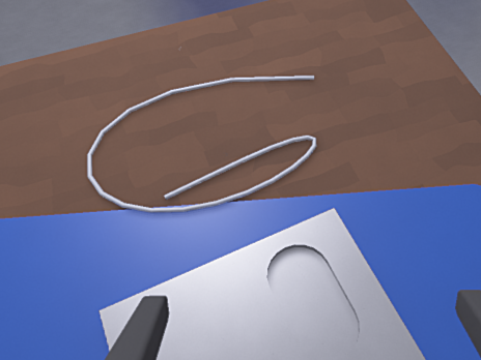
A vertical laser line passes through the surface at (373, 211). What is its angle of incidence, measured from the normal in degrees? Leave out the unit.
0
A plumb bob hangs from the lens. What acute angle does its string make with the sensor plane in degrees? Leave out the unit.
59
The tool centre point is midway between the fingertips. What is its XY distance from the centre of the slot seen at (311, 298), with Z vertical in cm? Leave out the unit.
4
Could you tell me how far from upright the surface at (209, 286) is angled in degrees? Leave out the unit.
90
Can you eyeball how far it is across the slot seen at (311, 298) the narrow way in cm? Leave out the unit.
4
